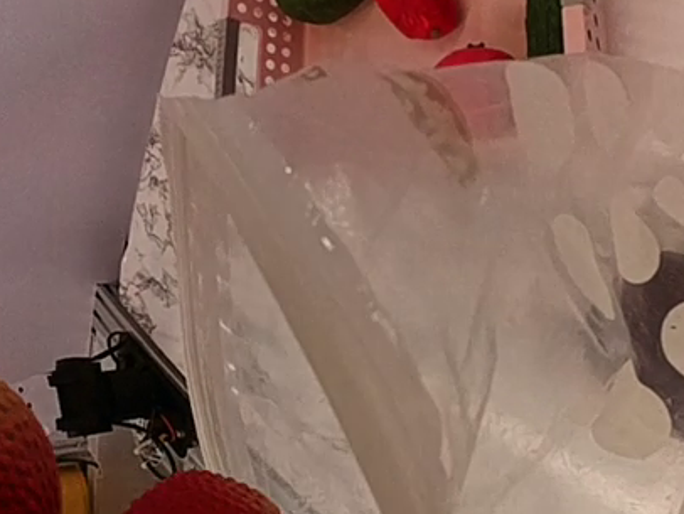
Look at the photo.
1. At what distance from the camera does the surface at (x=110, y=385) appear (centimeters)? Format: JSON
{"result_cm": 63.8}
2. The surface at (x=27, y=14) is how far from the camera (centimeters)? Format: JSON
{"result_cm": 60.5}
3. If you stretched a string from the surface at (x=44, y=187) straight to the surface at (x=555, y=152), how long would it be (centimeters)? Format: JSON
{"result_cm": 67.3}
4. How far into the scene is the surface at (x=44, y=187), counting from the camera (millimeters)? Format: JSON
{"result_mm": 712}
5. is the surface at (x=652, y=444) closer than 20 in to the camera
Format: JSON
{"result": true}
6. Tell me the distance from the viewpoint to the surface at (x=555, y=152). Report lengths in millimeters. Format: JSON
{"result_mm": 267}
